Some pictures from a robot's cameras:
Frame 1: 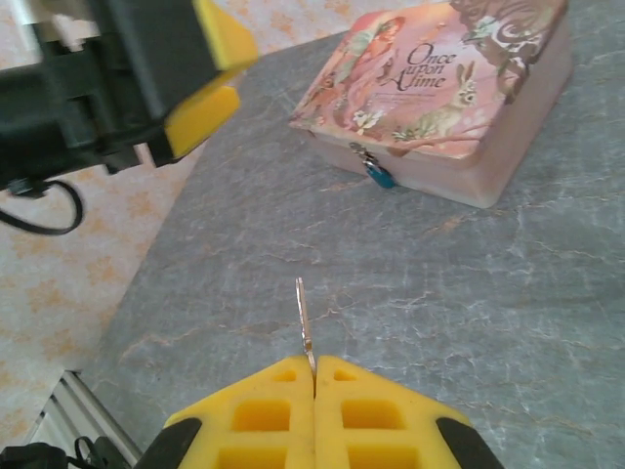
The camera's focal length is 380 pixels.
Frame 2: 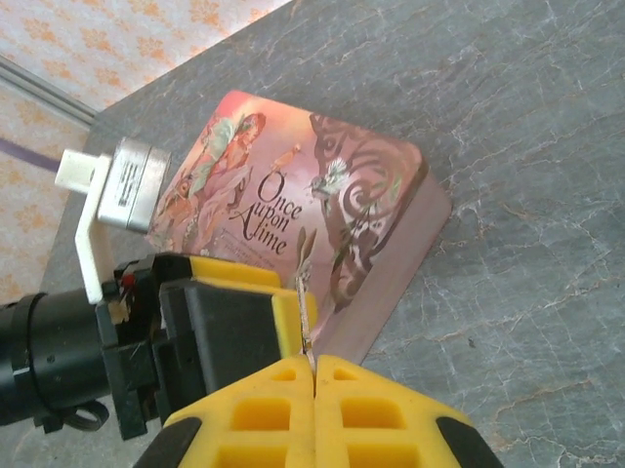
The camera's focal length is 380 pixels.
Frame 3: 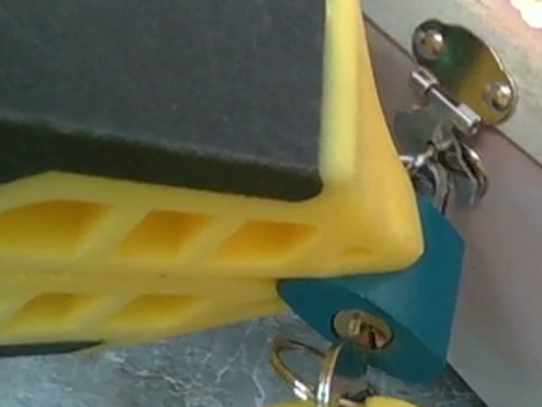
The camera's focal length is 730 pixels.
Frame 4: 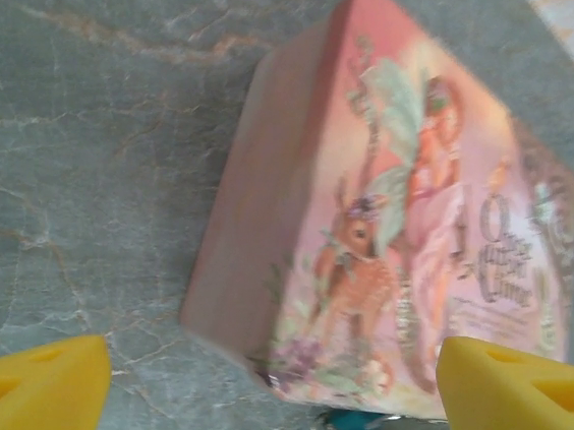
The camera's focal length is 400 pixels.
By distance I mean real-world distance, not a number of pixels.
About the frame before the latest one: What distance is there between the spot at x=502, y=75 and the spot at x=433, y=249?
The straight-line distance between the spot at x=502, y=75 and the spot at x=433, y=249 is 0.03 m.
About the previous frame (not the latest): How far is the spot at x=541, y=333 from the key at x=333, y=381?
The Euclidean distance from the spot at x=541, y=333 to the key at x=333, y=381 measures 0.06 m.
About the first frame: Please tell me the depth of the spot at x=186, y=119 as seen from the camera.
The z-distance from the camera to the spot at x=186, y=119 is 0.27 m.
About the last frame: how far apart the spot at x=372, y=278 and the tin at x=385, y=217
The distance separating the spot at x=372, y=278 and the tin at x=385, y=217 is roughly 0.03 m.
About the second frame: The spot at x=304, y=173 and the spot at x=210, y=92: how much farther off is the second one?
The spot at x=210, y=92 is farther from the camera than the spot at x=304, y=173 by 0.29 m.
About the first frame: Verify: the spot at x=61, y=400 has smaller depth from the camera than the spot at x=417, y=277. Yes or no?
no
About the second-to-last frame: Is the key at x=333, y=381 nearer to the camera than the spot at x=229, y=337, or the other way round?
Of the key at x=333, y=381 and the spot at x=229, y=337, the one nearer the lens is the key at x=333, y=381.
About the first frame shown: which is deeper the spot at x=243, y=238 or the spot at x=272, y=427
Of the spot at x=243, y=238 and the spot at x=272, y=427, the more distant from the viewpoint is the spot at x=243, y=238.
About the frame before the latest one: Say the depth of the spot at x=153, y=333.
The distance from the camera to the spot at x=153, y=333 is 0.09 m.
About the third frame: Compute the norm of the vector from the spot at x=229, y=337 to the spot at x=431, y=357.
The estimated distance from the spot at x=431, y=357 to the spot at x=229, y=337 is 0.10 m.
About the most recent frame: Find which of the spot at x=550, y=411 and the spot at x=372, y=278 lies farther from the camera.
Of the spot at x=550, y=411 and the spot at x=372, y=278, the one farther from the camera is the spot at x=372, y=278.
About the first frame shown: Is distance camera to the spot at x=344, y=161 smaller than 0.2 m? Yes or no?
no
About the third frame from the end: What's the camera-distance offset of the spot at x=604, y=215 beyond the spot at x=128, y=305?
The camera's distance to the spot at x=604, y=215 is greater than its distance to the spot at x=128, y=305 by 0.07 m.
